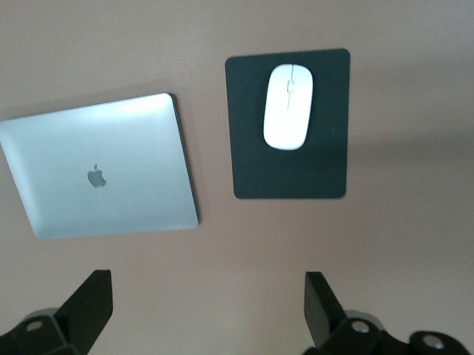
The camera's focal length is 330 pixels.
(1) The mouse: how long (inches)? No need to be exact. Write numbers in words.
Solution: Four inches.
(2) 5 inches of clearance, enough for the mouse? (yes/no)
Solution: Yes.
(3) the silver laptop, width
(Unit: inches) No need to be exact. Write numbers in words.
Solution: Eight inches.
